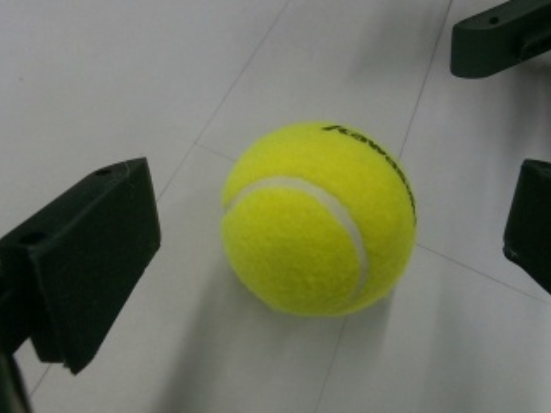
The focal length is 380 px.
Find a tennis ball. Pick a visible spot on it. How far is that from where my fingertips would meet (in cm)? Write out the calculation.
Where the fingertips would meet: at (324, 190), depth ≈ 10.8 cm
Tennis ball: at (319, 219), depth ≈ 10.1 cm
Ahead = object depth − fingertip depth = 10.1 − 10.8 = -0.7 cm
Right of the fingertips ≈ -0.2 cm
Down from the fingertips ≈ 0.8 cm
Straight-line distance = √(ahead² + right² + down²) = √((-0.7)² + (-0.2)² + 0.8²) = 1.1 cm
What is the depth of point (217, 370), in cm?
13.7
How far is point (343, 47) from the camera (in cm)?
22.0
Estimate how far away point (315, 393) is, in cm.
14.0
